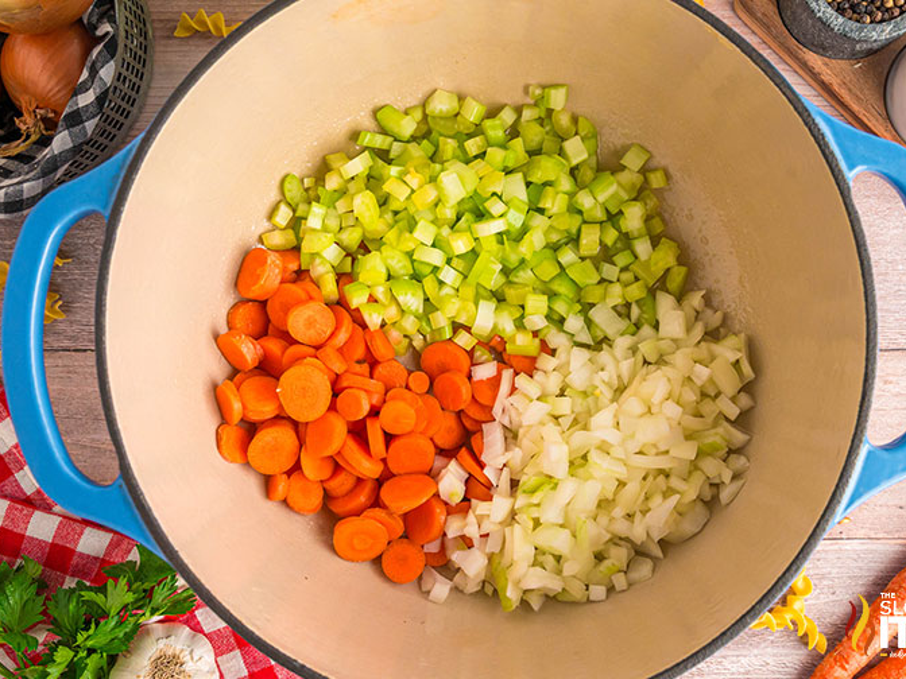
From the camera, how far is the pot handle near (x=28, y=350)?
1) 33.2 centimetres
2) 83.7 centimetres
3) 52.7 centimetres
1)
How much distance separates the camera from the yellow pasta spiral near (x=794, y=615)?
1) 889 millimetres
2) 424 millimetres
2)
